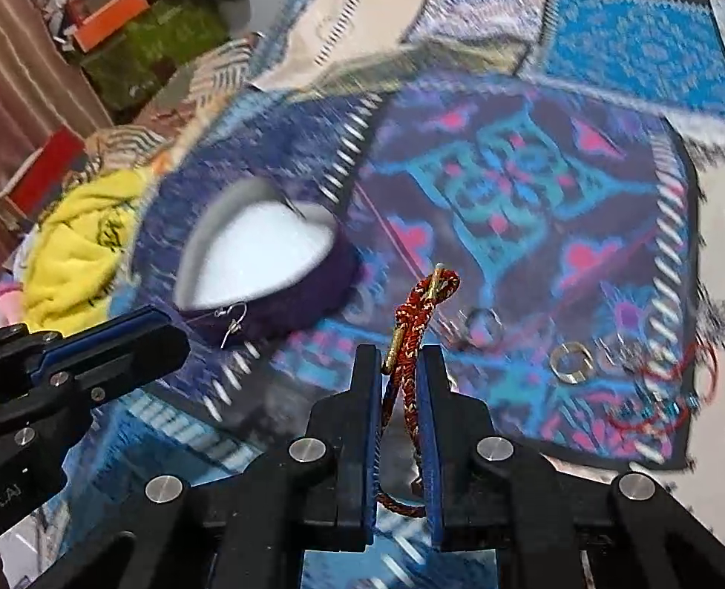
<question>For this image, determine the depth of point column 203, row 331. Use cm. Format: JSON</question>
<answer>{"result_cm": 23.9}</answer>
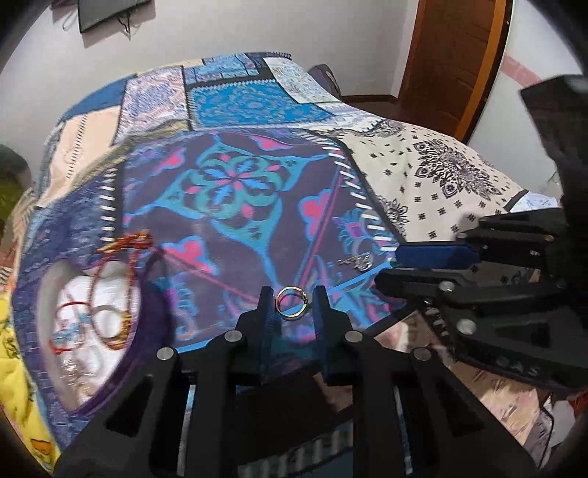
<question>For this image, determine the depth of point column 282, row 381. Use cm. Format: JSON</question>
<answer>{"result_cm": 10.3}</answer>
